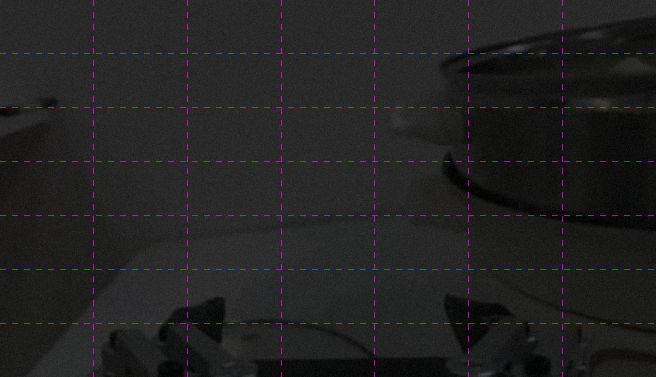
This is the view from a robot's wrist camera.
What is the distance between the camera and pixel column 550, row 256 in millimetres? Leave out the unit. 288
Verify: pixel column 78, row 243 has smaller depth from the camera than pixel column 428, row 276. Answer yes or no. no
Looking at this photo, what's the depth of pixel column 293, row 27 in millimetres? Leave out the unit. 673
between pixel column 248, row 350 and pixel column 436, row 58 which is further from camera pixel column 436, row 58
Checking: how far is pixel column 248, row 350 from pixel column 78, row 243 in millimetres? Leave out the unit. 432
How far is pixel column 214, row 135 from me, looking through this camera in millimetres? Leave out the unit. 719
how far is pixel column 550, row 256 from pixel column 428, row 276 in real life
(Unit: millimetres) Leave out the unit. 276
